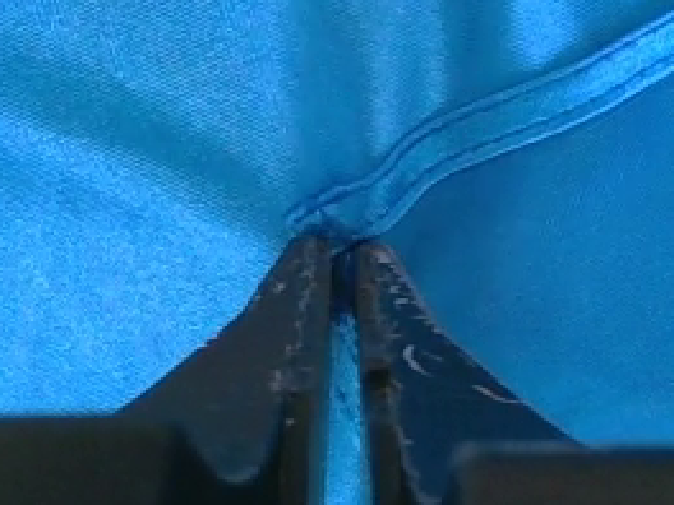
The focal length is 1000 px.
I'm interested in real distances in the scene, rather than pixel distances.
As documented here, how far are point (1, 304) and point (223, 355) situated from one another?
72 mm

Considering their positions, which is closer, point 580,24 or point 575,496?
point 575,496

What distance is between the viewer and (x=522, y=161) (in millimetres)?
147

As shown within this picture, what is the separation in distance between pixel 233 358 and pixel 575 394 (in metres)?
0.075

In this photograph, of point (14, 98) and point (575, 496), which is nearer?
point (575, 496)

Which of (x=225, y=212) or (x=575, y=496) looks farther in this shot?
(x=225, y=212)

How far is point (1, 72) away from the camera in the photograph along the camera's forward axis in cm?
14.6

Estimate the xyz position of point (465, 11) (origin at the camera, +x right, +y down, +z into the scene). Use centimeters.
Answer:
(1.8, -3.5, 14.0)

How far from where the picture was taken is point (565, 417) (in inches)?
3.39

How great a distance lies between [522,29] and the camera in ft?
0.459

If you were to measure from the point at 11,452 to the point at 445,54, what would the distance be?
0.377ft

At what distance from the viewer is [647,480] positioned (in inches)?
1.58

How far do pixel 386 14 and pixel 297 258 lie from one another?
0.037 meters

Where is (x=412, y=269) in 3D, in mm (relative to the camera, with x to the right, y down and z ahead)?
(11, 2, 151)

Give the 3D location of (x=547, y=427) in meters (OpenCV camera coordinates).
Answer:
(0.018, 0.015, 0.088)

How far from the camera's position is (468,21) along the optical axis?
0.459 ft

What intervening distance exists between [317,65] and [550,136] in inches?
1.41

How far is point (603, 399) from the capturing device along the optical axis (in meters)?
0.157

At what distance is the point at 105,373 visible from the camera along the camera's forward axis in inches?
6.32

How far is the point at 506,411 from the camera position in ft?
0.289
